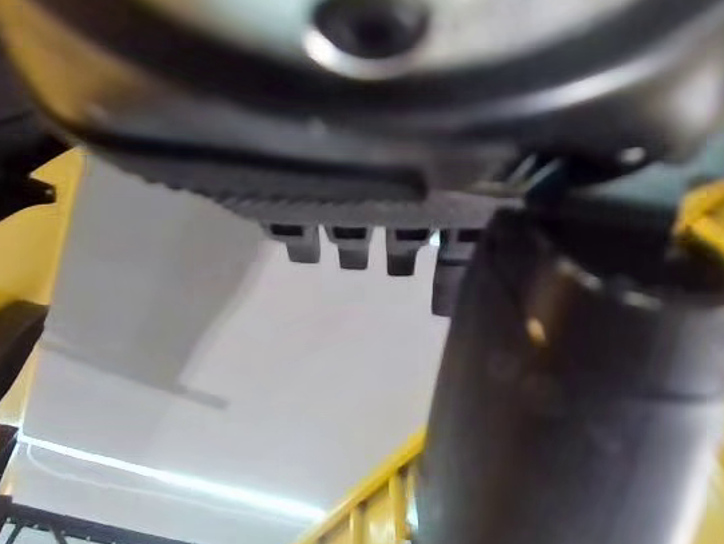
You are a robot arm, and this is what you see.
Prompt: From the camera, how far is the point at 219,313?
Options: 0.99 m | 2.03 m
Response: 0.99 m

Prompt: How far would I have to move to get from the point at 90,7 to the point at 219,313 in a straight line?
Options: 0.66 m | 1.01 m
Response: 1.01 m

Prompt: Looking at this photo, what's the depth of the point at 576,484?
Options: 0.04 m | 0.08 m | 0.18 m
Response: 0.04 m

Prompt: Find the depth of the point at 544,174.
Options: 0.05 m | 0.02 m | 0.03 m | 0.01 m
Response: 0.05 m

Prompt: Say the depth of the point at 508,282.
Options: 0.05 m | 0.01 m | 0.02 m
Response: 0.05 m

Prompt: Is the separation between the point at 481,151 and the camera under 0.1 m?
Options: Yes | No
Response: Yes

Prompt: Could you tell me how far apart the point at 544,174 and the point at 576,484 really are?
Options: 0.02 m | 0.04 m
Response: 0.04 m

